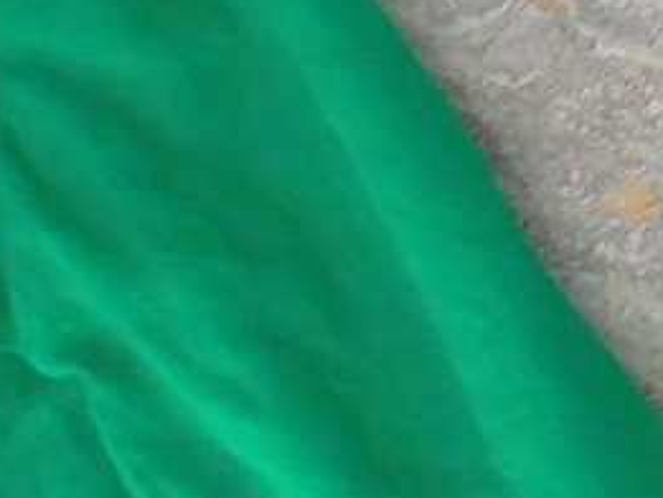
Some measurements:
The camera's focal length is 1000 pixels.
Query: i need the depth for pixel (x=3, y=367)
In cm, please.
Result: Somewhere near 21.4 centimetres.
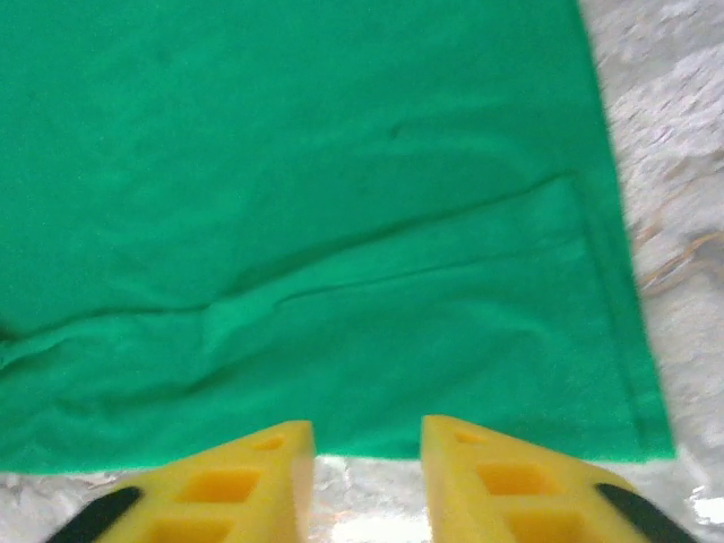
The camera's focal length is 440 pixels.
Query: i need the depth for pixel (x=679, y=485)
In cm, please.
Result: Somewhere near 16.6 centimetres.
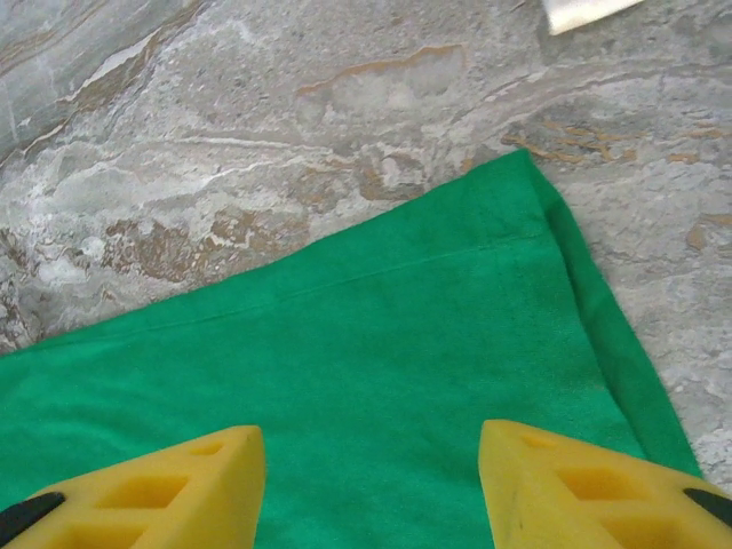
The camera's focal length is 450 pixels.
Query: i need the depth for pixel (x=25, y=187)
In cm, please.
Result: Somewhere near 25.1 centimetres.
